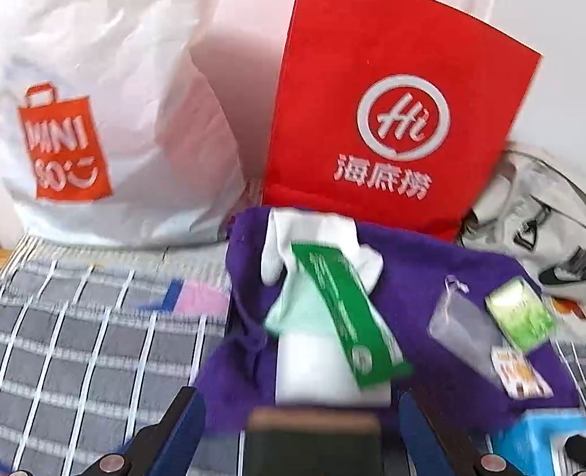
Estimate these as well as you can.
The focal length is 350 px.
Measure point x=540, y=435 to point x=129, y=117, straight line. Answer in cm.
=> 37.5 centimeters
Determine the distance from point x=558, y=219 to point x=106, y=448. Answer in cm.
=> 51.7 centimeters
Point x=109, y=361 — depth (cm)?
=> 23.5 centimeters
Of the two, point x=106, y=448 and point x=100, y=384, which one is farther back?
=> point x=100, y=384
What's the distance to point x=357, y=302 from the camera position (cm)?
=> 25.7 centimeters
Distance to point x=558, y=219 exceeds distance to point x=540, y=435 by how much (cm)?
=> 16.0 centimeters
